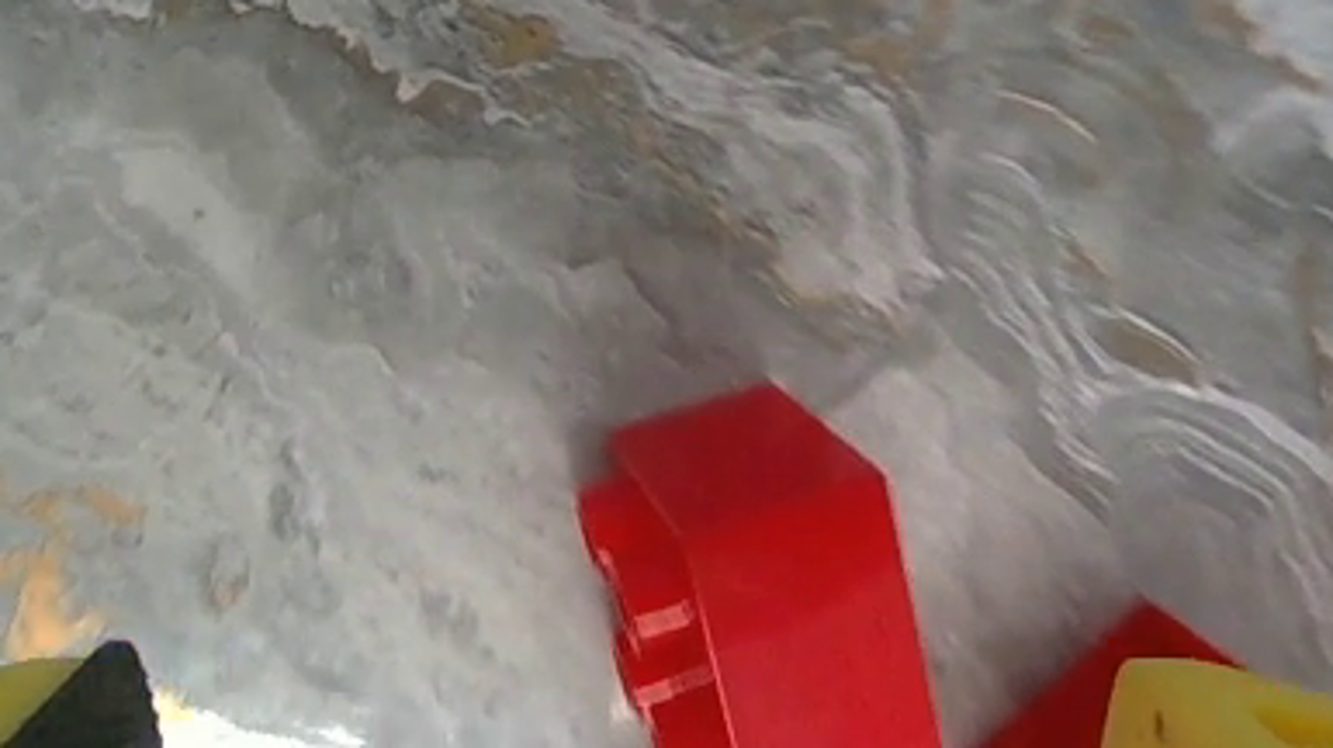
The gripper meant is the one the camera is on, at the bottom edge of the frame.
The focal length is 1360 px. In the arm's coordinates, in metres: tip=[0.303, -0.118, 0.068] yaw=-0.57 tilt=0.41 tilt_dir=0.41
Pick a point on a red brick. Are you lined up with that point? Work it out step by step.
Red brick: at (777, 642)
Where the gripper would land: (500, 502)
Offset right in the picture ≈ 0.019 m
Offset up in the picture ≈ -0.004 m
Picture right, in the arm's axes = (cos(yaw), sin(yaw)) = (cos(-0.57), sin(-0.57)) = (0.842, -0.540)
Picture up, in the arm's axes = (-sin(yaw), cos(yaw)) = (0.540, 0.842)
Move = offset right × picture right + offset up × picture up = 0.019 × (0.842, -0.540) + (-0.004) × (0.540, 0.842) = (0.014, -0.014) m
Goal = tip + move = (0.303, -0.118) + (0.014, -0.014) = (0.317, -0.132) m
Length of the move = √(0.014² + (-0.014)²) = 0.01980 m
Lined up (within 0.02 m)? 0.01980 < 0.02, so yes
